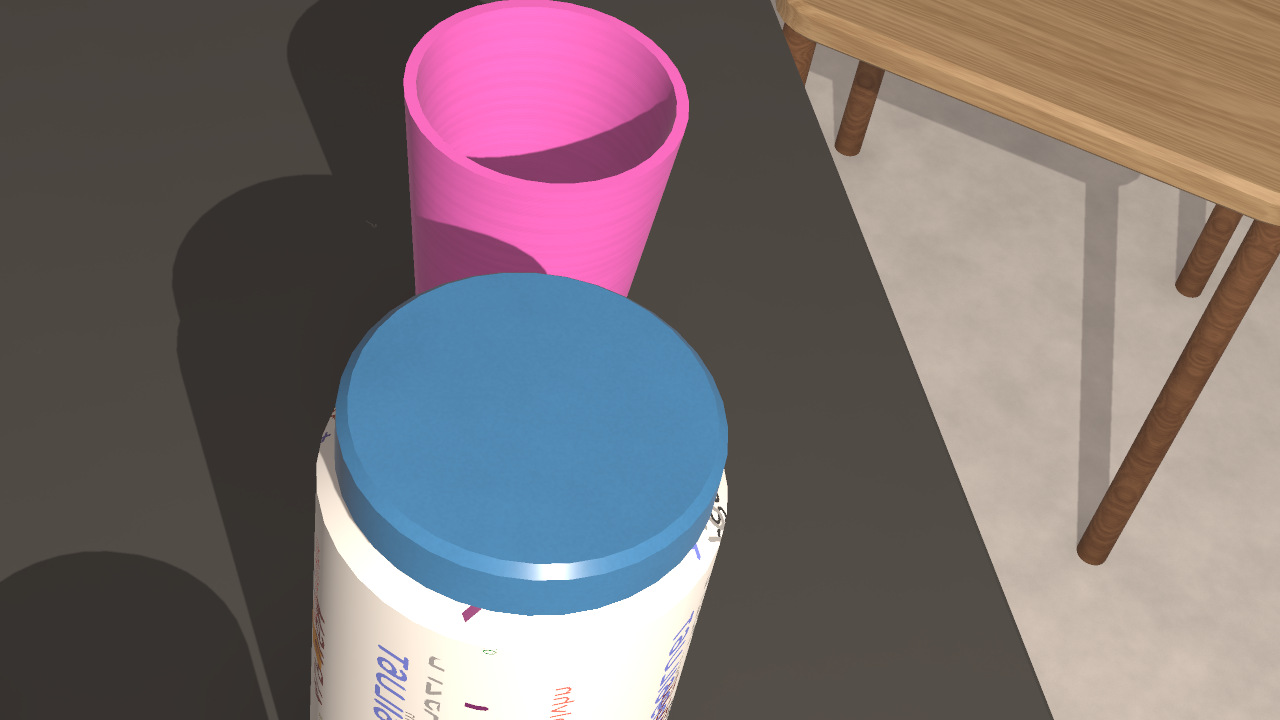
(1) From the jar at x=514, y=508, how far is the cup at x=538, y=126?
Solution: 195 mm.
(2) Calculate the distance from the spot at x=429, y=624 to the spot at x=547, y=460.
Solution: 36 mm.
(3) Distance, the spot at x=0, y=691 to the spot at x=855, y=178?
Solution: 1616 mm.
